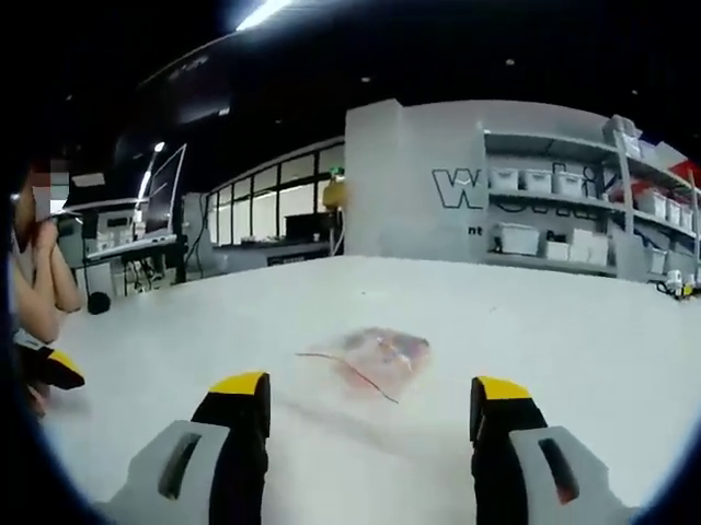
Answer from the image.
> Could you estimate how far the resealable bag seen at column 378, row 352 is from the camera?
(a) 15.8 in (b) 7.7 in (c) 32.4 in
(b) 7.7 in
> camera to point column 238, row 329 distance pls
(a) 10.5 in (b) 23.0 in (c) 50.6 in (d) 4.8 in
(a) 10.5 in
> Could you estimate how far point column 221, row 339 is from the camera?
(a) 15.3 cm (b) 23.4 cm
(b) 23.4 cm
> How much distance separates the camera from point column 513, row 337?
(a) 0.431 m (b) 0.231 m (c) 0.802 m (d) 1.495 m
(b) 0.231 m
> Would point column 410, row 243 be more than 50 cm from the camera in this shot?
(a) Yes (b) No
(a) Yes
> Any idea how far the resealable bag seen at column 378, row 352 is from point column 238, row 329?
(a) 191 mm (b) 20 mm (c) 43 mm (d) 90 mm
(a) 191 mm
